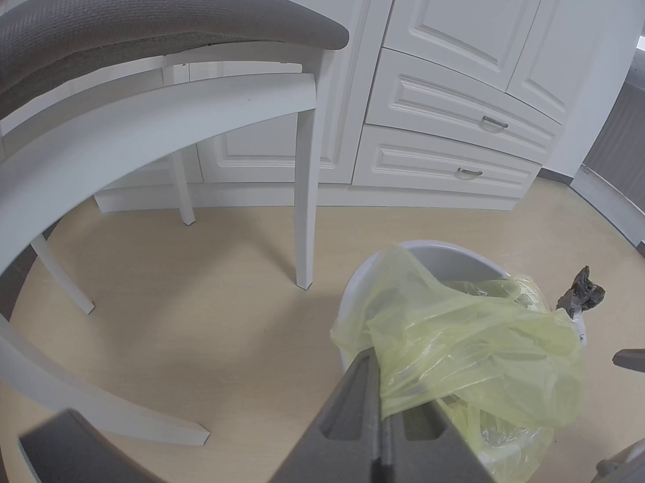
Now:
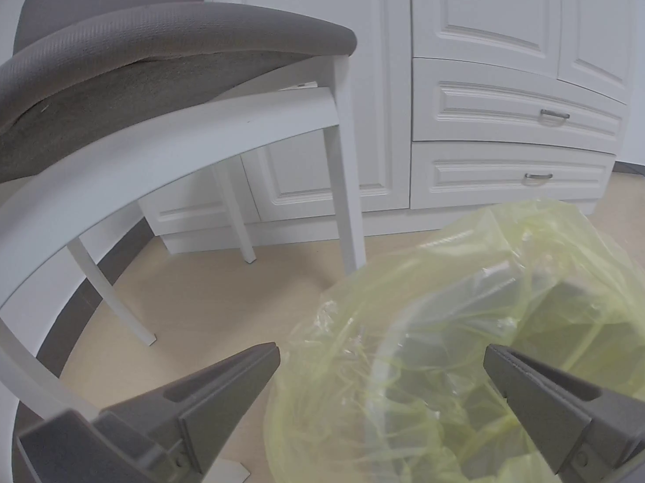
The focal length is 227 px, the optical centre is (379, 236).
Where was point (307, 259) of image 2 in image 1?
[249, 224]
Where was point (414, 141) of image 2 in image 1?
[366, 123]
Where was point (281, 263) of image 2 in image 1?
[222, 226]
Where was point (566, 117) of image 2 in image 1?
[505, 126]
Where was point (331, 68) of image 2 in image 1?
[320, 58]
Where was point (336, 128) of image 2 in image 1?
[312, 112]
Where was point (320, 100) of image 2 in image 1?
[304, 85]
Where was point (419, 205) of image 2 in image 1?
[360, 182]
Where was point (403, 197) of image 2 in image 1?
[347, 173]
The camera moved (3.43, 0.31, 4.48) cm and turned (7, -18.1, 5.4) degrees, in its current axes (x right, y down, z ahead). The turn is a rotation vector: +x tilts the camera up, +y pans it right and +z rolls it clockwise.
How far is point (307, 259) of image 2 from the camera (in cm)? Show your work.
Same point in image 1: (249, 224)
Lens distortion: too large to triangulate
Depth: about 57.5 cm
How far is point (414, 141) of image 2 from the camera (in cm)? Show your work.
Same point in image 1: (366, 123)
Lens distortion: too large to triangulate
Depth: about 49.8 cm
